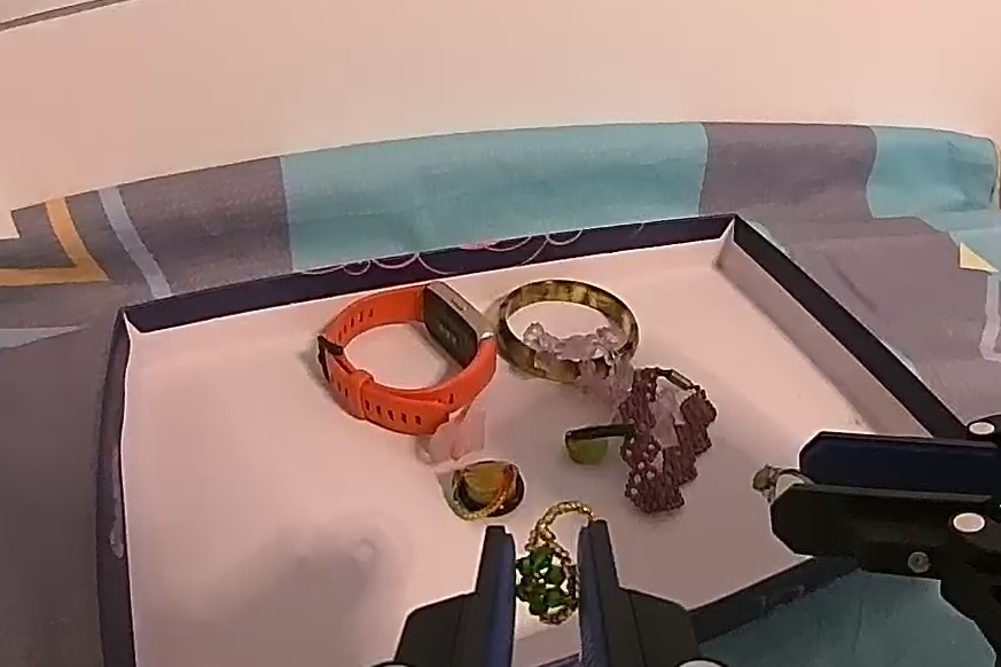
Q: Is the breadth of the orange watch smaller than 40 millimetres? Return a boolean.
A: false
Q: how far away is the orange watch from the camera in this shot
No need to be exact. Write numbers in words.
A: two hundred forty-four millimetres
